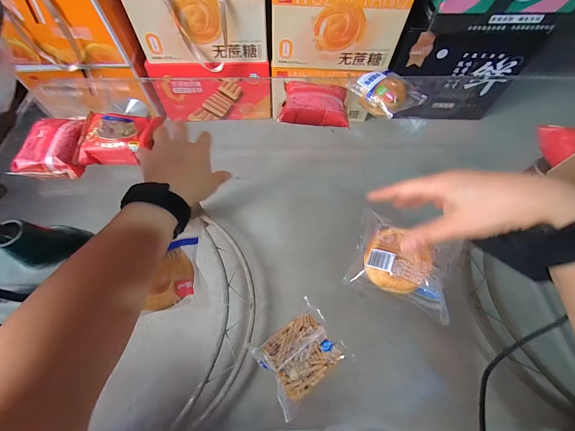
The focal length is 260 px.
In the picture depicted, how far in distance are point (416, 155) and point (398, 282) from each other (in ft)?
3.761

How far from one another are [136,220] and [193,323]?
616mm

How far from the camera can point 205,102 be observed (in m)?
1.032

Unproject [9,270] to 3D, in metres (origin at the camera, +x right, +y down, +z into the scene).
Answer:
(-0.316, 0.063, 0.293)

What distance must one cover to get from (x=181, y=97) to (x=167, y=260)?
0.904 metres

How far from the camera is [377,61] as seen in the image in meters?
0.881

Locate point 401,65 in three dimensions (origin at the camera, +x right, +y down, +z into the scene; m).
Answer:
(0.409, -0.540, 0.927)

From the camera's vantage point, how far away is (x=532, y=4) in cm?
74.5

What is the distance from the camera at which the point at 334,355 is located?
27.3 centimetres

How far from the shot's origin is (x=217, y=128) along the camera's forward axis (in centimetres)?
95.6

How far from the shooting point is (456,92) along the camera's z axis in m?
1.038

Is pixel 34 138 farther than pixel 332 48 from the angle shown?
No

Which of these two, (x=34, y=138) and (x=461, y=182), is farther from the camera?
(x=34, y=138)

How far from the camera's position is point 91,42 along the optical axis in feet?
2.664

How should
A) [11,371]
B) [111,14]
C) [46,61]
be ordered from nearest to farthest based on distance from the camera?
1. [11,371]
2. [111,14]
3. [46,61]

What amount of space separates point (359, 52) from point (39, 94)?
1.149 m

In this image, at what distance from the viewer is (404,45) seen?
872 mm

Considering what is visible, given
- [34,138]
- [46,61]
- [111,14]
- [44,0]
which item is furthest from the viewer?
[46,61]

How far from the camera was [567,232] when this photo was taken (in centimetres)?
19.3

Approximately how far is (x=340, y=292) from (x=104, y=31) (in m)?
1.075

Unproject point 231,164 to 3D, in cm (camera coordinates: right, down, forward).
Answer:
(-22.0, -20.1, 101.9)

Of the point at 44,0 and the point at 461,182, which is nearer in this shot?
the point at 461,182

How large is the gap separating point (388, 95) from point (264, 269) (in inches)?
22.66
